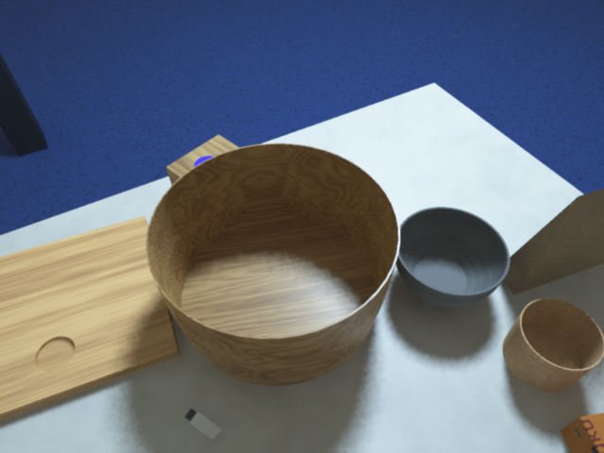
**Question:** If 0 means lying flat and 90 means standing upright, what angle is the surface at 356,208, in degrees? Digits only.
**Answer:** 86

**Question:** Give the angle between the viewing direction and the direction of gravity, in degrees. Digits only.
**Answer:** 40

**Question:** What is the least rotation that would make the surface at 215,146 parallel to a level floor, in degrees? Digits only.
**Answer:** 0

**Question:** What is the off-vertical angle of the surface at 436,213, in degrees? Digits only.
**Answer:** 4

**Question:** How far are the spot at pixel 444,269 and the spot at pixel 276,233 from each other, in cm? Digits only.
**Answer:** 18

